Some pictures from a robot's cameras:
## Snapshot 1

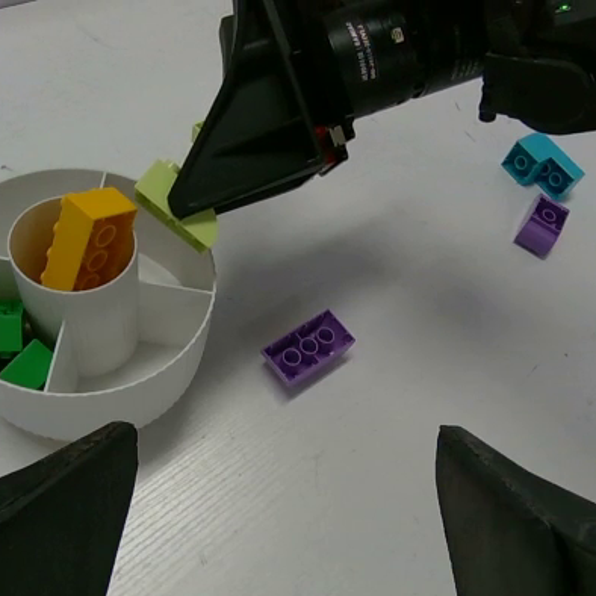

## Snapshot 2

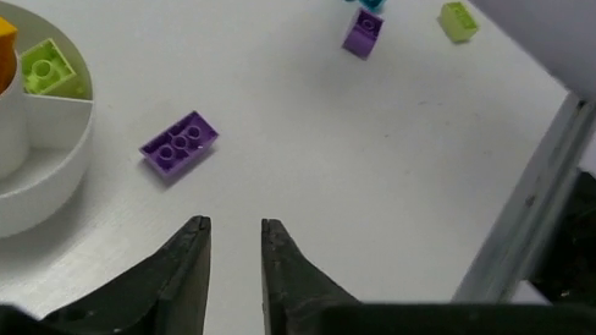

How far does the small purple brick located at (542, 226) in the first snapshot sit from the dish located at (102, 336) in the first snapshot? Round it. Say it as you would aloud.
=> sixteen inches
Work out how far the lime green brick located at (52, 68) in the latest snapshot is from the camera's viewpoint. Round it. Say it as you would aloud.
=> twelve inches
